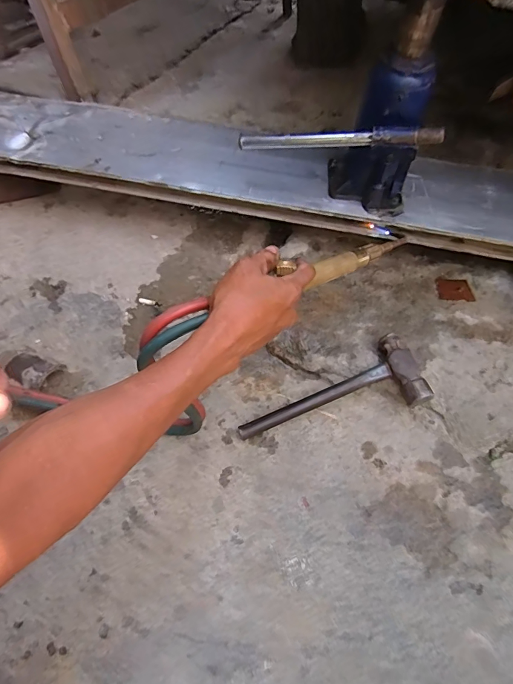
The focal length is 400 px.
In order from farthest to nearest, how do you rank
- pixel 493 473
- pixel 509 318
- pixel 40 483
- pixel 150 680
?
pixel 509 318
pixel 493 473
pixel 150 680
pixel 40 483

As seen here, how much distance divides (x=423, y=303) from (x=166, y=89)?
3.383 ft

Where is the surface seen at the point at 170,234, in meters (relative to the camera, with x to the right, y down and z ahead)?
(-0.175, -0.221, 0.819)

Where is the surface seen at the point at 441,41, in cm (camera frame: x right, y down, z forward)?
(52.9, -86.2, 116.6)

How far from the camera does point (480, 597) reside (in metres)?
0.470

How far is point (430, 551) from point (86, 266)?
0.721 metres

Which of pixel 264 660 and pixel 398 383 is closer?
pixel 264 660

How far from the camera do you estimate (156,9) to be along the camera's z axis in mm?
1606

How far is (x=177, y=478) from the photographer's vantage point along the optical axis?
1.783 ft

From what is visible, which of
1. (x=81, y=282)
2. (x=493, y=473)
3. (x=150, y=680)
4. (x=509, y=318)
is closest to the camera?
(x=150, y=680)

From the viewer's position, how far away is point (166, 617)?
1.492ft

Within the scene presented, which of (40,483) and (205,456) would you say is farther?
(205,456)

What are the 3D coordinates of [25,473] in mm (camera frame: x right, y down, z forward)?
(-160, 91, 277)

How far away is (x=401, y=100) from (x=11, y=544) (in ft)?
2.180

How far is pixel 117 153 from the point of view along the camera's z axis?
71.7 cm

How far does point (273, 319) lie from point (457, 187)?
0.533m

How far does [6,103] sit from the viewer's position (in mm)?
797

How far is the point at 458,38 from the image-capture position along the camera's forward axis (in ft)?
3.758

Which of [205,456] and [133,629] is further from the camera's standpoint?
[205,456]

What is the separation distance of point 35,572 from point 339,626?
357mm

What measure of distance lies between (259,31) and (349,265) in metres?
1.449

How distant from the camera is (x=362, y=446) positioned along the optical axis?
0.572 m

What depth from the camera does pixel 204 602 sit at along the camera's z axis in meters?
0.463
